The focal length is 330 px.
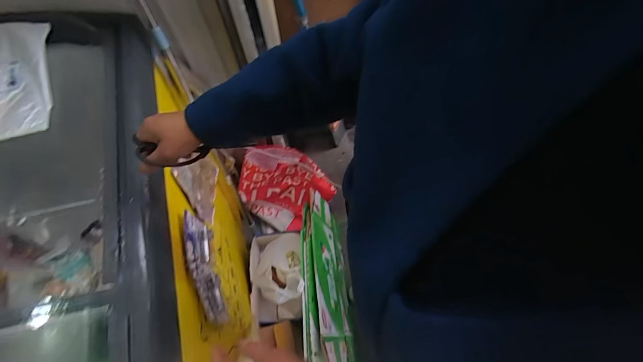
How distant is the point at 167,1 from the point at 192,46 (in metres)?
0.133

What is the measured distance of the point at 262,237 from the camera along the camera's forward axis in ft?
3.563

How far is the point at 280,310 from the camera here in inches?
41.56

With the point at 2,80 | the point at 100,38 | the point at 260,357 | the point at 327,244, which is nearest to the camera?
the point at 260,357

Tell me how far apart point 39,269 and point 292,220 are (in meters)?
0.768

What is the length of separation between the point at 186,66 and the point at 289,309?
78.8 centimetres

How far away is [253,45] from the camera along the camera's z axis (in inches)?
37.43

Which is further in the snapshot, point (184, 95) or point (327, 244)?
point (327, 244)

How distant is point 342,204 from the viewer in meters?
1.365

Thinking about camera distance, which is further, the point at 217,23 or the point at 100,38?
the point at 217,23

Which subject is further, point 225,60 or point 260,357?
point 225,60

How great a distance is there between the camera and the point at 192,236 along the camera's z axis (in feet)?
2.090

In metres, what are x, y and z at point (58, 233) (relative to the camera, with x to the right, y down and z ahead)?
(-0.614, 0.123, 0.760)

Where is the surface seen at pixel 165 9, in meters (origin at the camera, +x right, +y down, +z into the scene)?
(-0.339, -0.373, 0.710)

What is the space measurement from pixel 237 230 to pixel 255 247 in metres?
0.115

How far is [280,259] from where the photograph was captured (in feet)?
3.381

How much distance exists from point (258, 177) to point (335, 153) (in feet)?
1.658

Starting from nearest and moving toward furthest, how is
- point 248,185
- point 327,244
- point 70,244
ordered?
point 70,244 → point 327,244 → point 248,185

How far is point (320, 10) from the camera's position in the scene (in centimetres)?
116.8

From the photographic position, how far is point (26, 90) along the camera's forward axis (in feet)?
1.822

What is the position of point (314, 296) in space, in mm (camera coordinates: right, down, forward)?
(-20, 318, 899)

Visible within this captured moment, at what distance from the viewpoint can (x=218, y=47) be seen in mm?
856

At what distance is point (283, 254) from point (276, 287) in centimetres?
10.6
